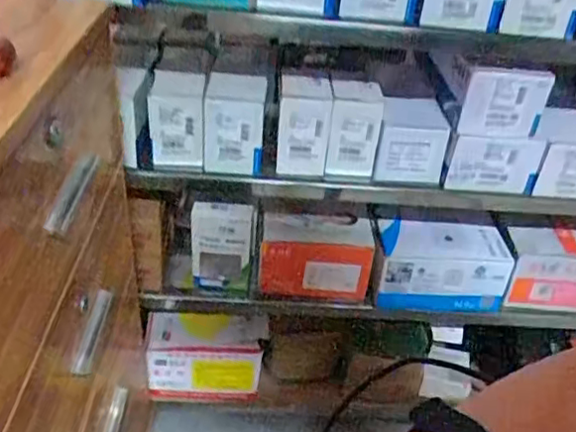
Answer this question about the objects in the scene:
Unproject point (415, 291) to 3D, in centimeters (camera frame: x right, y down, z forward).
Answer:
(19.0, 11.3, 88.6)

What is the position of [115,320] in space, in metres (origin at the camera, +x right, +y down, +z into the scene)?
(-0.257, 0.156, 0.899)

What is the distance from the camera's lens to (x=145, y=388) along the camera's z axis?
3.297ft

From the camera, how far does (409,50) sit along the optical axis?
0.74 meters

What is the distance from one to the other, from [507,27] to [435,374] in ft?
1.99

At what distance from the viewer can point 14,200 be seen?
414 mm

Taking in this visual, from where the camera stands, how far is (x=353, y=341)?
39.58 inches

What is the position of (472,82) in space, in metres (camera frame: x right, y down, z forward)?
(0.219, -0.158, 0.706)

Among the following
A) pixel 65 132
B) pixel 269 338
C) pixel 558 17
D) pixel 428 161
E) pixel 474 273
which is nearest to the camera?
pixel 65 132

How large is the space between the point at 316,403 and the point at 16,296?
0.75 m

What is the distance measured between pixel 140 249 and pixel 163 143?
16.0cm

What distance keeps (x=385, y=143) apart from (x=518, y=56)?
188 mm

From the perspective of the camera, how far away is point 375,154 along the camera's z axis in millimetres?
781

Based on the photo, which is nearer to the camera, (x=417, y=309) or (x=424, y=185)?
(x=424, y=185)

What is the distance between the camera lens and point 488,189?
78.9 cm

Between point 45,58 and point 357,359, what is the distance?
0.73m

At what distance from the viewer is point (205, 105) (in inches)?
28.64

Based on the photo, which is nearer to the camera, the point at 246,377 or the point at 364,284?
the point at 364,284

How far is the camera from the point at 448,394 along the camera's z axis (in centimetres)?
105.3

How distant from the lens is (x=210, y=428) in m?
1.07

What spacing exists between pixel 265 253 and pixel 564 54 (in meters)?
0.47

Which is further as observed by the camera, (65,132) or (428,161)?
(428,161)

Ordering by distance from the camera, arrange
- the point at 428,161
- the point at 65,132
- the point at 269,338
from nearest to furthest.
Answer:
the point at 65,132
the point at 428,161
the point at 269,338
